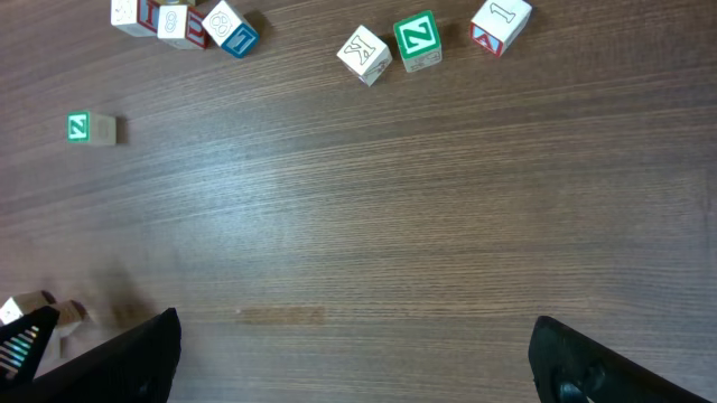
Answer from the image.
**How far should I advance the hand so its fingertips are level with the cream cube located at (364, 54)? In centimeters, please. Reply in plain English.**
Looking down the gripper's axis, the fingertips are behind the cream cube located at (364, 54) by 23.0 cm.

**Are my finger tips less than 10 cm off from the green cube located at (417, 29)? Reply YES or NO.**
NO.

**how much left or right till im lined up with the cream cube located at (364, 54)
In centimeters, please. Reply in plain English.**
Seen from the wrist camera, the cream cube located at (364, 54) is offset from the fingertips by 0.6 cm to the right.

**Vertically, in the gripper's view, how far is the cream cube located at (364, 54) from the jaws' center line? In centimeters, please. Reply in plain English.**
From the hand camera's perspective, the cream cube located at (364, 54) is offset from the gripper centerline by 5.8 cm up.

